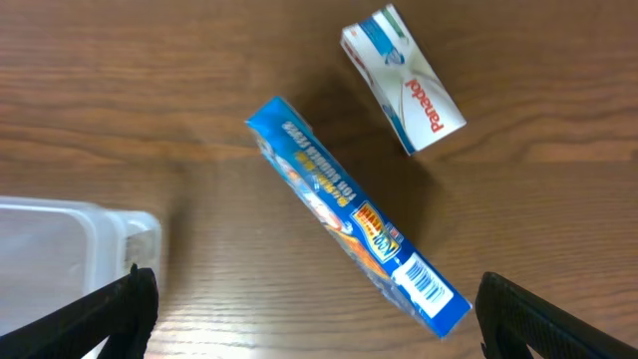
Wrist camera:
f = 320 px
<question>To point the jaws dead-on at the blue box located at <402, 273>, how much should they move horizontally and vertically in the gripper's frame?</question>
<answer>Move 4.8 cm to the right and 5.2 cm down.</answer>
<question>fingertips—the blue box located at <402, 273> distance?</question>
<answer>That's about 10.0 cm.</answer>
